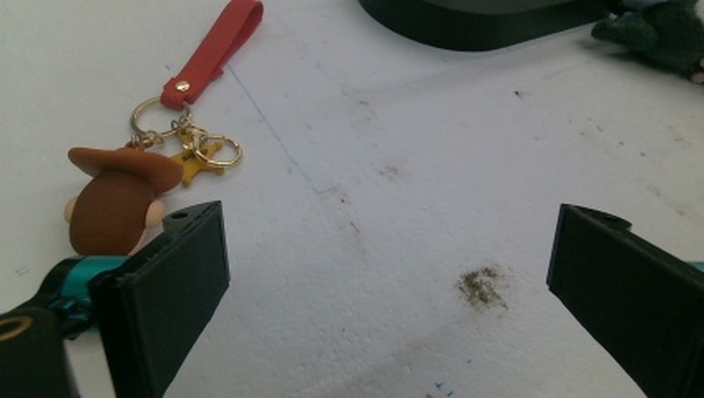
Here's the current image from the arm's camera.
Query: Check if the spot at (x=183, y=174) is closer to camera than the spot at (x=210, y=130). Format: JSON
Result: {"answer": true}
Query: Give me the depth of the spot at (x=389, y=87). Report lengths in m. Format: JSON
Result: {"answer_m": 0.240}
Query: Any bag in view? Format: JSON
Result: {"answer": false}
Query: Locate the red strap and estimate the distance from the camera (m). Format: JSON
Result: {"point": [215, 52], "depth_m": 0.221}
